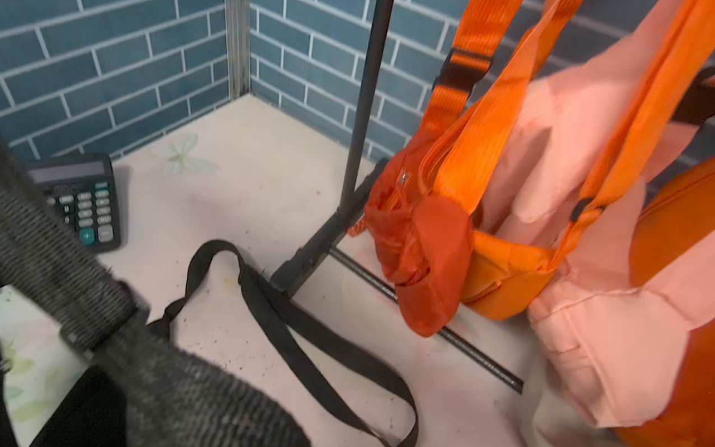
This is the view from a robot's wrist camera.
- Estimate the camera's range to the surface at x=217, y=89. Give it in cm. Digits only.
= 73.0
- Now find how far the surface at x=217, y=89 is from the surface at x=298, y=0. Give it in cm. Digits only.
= 22.4
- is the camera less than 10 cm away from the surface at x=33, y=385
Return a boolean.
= false
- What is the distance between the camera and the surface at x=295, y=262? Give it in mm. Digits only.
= 458
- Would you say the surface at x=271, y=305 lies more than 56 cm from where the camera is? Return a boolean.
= false
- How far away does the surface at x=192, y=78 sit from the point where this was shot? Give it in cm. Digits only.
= 66.7
